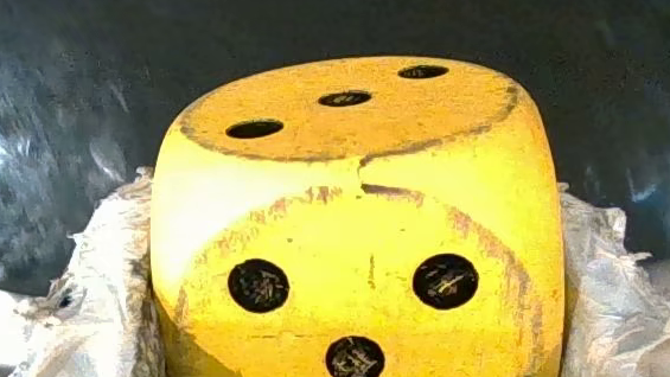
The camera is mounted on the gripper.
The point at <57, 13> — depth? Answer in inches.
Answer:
9.8
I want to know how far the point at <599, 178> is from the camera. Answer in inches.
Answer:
9.8
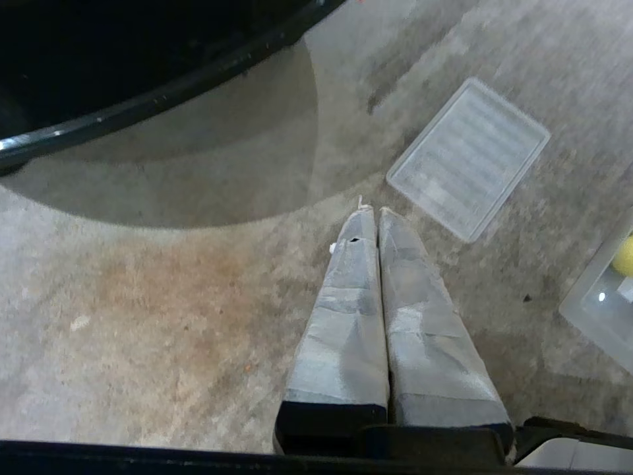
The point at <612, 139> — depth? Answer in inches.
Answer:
30.1
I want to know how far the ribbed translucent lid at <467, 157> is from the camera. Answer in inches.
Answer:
29.1
